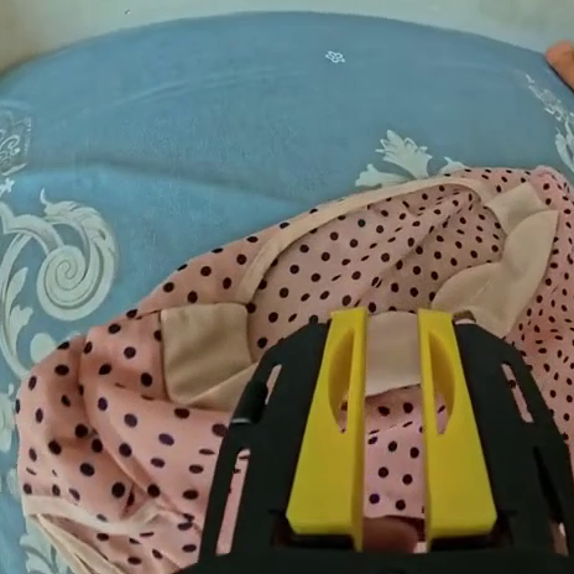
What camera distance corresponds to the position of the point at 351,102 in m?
0.366

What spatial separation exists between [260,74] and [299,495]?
0.420m

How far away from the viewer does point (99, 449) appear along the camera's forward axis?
164 mm

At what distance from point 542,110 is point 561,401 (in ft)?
1.681

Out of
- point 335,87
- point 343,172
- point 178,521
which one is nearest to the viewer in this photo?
point 178,521

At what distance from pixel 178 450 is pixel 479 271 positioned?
0.270 m

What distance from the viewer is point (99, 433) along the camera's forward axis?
0.549ft

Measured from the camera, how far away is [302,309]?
0.248 metres

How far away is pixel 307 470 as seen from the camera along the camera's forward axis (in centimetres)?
6.9

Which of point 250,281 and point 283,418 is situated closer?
point 283,418

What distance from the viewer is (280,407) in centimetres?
8.6

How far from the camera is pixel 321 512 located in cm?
6.0

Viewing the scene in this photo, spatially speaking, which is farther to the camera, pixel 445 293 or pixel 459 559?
pixel 445 293

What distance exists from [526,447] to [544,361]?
253 millimetres

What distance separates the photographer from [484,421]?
69 mm

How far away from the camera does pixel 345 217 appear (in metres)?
0.286

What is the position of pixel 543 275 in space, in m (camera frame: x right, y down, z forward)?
(0.249, -0.018, 0.279)

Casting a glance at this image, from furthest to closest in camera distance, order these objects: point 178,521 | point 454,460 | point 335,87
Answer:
1. point 335,87
2. point 178,521
3. point 454,460

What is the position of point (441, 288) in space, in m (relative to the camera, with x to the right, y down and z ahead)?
(0.124, 0.000, 0.264)

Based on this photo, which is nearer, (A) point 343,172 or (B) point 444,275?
(B) point 444,275

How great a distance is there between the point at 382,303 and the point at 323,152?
16.4 cm

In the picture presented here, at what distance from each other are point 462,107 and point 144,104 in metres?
0.388

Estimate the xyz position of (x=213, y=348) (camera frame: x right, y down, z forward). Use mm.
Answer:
(-47, 37, 218)
